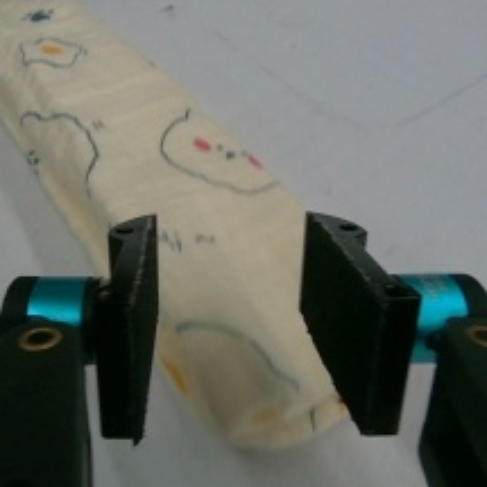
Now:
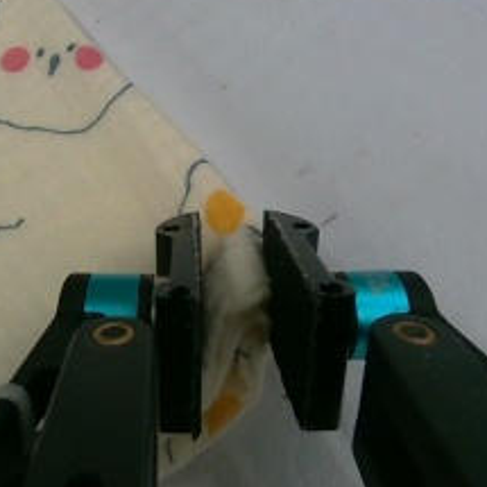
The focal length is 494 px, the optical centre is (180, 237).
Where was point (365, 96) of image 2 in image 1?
[432, 201]
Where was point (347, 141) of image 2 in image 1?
[421, 232]
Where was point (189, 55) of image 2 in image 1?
[303, 169]
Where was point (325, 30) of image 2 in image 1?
[400, 156]
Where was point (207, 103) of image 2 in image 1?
[318, 202]
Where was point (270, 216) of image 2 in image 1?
on the gripper
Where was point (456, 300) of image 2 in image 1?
out of view
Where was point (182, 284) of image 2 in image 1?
on the gripper
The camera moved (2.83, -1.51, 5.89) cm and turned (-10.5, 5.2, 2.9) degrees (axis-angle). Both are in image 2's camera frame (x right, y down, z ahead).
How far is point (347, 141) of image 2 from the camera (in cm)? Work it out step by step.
Same point in image 1: (421, 232)
Lens distortion: small
With the camera's turn undone = (421, 232) rotated by (10.5, -5.2, -2.9) degrees = (369, 131)
Disparity in x = 369 - 347 = 22 px
Pixels from centre = 369 - 180 = 189 px
Depth = (focal length · move right - pixels from centre · move ahead) / disparity = (494 · 2.83 - 189 · 5.89) / 22 = (1398.02 - 1113.21) / 22 = 284.81 / 22 = 12.9 cm
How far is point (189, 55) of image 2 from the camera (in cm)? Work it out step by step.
Same point in image 1: (303, 169)
Lens distortion: small
With the camera's turn undone = (303, 169) rotated by (10.5, -5.2, -2.9) degrees = (255, 70)
Disparity in x = 255 - 189 = 66 px
Pixels from centre = 255 - 180 = 75 px
Depth = (focal length · move right - pixels from centre · move ahead) / disparity = (494 · 2.83 - 75 · 5.89) / 66 = (1398.02 - 441.75) / 66 = 956.27 / 66 = 14.5 cm
